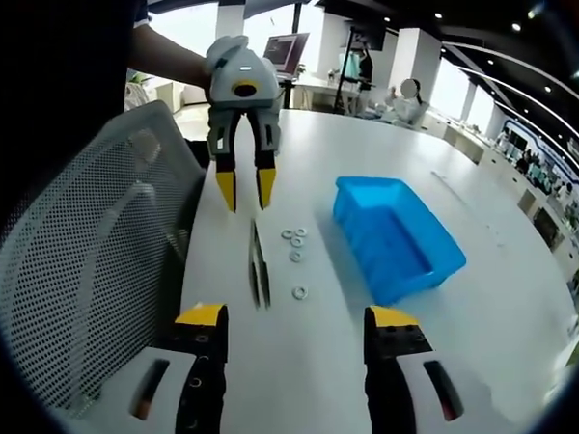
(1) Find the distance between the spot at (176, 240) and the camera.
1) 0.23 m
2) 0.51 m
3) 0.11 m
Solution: 1)
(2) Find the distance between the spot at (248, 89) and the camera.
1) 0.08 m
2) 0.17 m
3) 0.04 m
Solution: 2)
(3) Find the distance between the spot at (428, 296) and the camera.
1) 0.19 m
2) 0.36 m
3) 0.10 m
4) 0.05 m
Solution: 1)
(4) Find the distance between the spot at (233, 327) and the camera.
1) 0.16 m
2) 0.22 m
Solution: 1)
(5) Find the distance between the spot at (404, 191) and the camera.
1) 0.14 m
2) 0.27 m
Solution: 2)
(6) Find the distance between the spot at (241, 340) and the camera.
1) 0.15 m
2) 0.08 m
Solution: 1)
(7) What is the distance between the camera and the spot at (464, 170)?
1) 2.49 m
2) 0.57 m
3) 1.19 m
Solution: 2)
